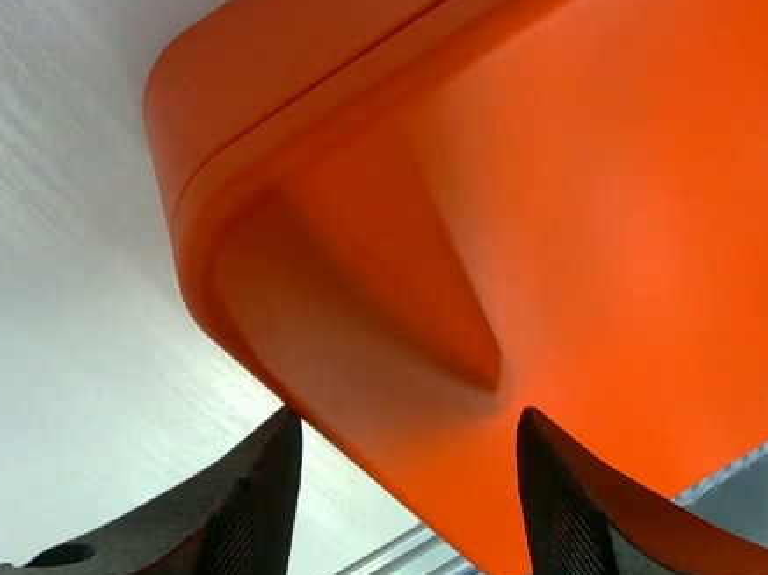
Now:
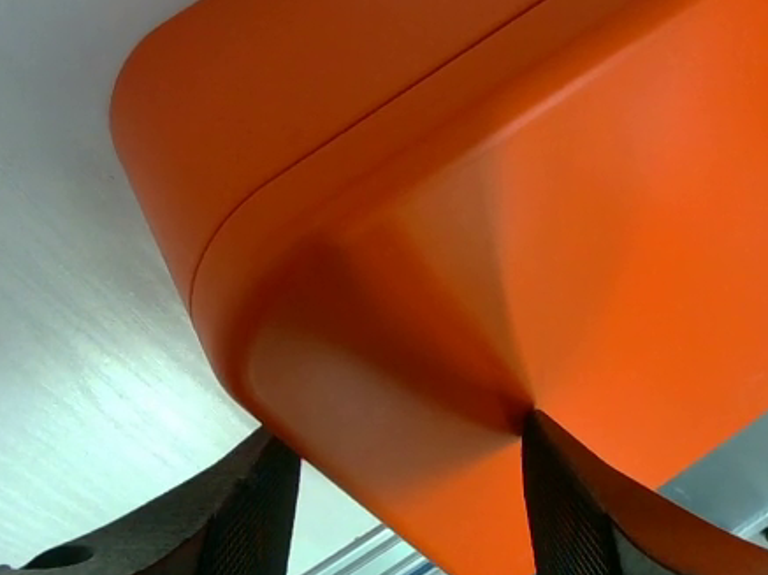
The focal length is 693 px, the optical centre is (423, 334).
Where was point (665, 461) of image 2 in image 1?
[692, 439]
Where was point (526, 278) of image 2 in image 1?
[474, 238]
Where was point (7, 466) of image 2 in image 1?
[89, 424]
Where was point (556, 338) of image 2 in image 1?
[523, 299]
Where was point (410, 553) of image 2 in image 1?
hidden
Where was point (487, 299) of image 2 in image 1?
[438, 258]
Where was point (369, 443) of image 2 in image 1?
[350, 393]
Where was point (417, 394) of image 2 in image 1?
[386, 347]
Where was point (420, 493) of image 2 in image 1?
[413, 446]
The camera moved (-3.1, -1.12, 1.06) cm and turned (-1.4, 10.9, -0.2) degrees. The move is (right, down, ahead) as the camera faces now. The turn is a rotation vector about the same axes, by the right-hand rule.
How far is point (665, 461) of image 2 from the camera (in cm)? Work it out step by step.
In image 1: (692, 439)
Lens distortion: small
Without the rotation = (692, 439) rotated by (1.4, -10.9, 0.2) degrees = (548, 417)
Parallax in x = 548 - 665 = -117 px
Pixels from centre = 548 - 423 = 125 px
Depth = (focal length × move right - pixels from centre × move ahead) / parallax = (693 × (-3.1) - 125 × 1.06) / (-117) = (-2148.3 - 132.5) / (-117) = -2280.8 / (-117) = 19.5 cm
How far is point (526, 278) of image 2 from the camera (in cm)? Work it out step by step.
In image 1: (474, 238)
Lens distortion: small
Without the rotation = (474, 238) rotated by (1.4, -10.9, 0.2) degrees = (342, 220)
Parallax in x = 342 - 526 = -184 px
Pixels from centre = 342 - 423 = -81 px
Depth = (focal length × move right - pixels from centre × move ahead) / parallax = (693 × (-3.1) - (-81) × 1.06) / (-184) = (-2148.3 - (-85.86)) / (-184) = -2062.44 / (-184) = 11.2 cm
